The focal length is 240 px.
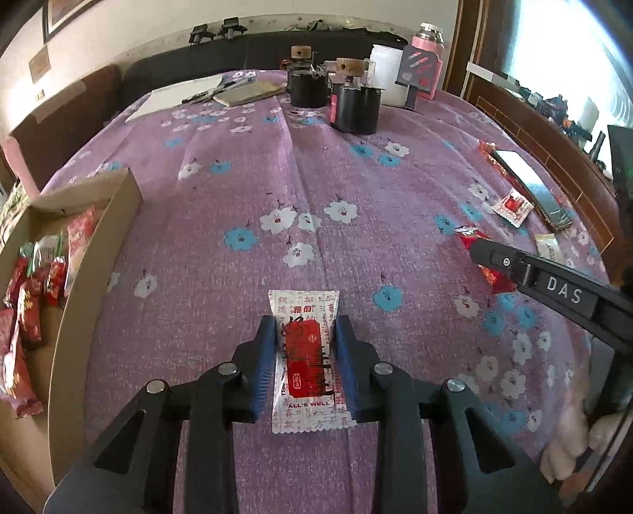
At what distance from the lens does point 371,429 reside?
0.097m

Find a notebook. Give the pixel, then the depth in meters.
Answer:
[245, 93], 0.343 meters

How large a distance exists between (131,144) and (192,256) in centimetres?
26.7

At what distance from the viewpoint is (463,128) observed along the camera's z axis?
30.6 cm

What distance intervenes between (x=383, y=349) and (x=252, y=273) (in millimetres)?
90

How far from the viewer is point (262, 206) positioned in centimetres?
18.2

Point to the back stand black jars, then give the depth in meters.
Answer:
(352, 107), 0.231 meters

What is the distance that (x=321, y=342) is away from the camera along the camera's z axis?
0.110 m

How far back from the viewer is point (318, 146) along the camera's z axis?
230mm

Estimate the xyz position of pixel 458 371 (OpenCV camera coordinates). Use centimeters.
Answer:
(9.1, 6.6, 11.2)

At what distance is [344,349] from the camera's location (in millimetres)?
91

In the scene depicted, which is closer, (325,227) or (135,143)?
(325,227)

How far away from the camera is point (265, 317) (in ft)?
0.369

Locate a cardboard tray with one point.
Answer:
[99, 237]

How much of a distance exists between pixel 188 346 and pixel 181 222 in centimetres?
9.8

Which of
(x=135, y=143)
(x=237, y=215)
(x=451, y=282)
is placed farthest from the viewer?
(x=135, y=143)

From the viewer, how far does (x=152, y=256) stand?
0.153 metres

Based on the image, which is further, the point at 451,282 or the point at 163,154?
the point at 163,154

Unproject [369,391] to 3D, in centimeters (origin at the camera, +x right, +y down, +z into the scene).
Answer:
(2.1, 4.3, 6.9)

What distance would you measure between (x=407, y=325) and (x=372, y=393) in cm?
7.4
